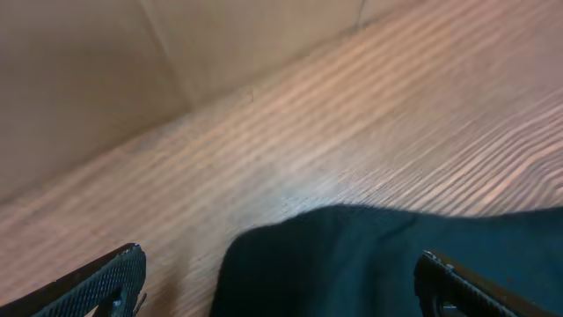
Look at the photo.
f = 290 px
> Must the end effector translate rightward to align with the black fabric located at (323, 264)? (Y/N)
Y.
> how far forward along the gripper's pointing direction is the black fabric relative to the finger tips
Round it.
5 cm or so.
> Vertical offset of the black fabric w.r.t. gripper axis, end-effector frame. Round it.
Looks like 5 cm down.
